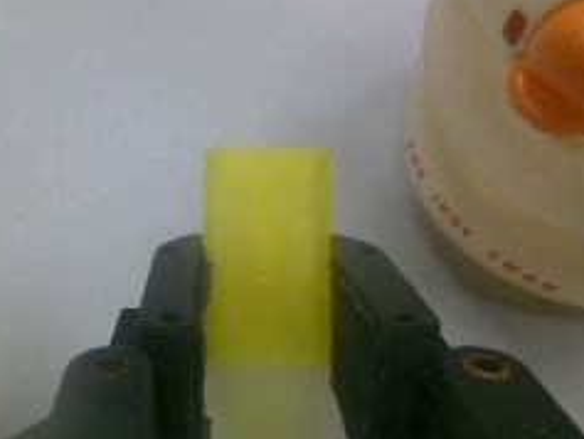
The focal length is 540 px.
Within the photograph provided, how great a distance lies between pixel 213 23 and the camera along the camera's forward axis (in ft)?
0.66

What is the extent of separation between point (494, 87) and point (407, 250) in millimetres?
66

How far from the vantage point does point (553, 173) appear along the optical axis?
0.11m

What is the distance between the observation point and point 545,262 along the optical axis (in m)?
0.13

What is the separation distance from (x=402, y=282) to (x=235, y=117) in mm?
115

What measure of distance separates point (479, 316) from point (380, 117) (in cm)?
7.0

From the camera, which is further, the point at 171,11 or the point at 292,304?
the point at 171,11

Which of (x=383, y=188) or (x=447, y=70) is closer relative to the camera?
(x=447, y=70)

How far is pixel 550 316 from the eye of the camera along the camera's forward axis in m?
0.16

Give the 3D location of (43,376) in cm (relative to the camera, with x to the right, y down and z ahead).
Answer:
(-7.6, 4.8, 15.2)

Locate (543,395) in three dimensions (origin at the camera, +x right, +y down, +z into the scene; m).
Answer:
(0.029, 0.021, 0.066)

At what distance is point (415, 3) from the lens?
0.20 metres

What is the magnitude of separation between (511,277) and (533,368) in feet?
0.09

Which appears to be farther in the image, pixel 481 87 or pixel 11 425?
pixel 11 425

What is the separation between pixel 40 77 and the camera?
0.638 feet

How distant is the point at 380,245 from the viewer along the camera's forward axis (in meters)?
0.17

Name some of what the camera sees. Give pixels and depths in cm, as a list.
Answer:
- yellow highlighter [267, 257]: 8.5 cm
- pot [582, 161]: 10.4 cm

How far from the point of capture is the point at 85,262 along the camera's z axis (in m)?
0.17
